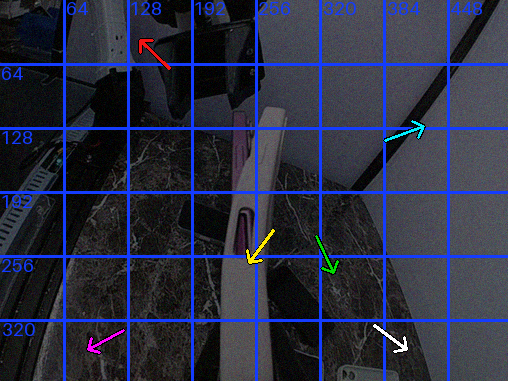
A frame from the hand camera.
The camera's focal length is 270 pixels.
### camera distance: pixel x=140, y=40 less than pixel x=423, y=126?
yes

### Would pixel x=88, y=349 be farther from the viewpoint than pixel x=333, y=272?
no

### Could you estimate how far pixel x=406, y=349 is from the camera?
44.1 cm

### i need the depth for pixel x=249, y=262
7.3 cm

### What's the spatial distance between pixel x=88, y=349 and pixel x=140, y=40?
64.9 cm

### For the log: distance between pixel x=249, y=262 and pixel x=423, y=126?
85.1 cm

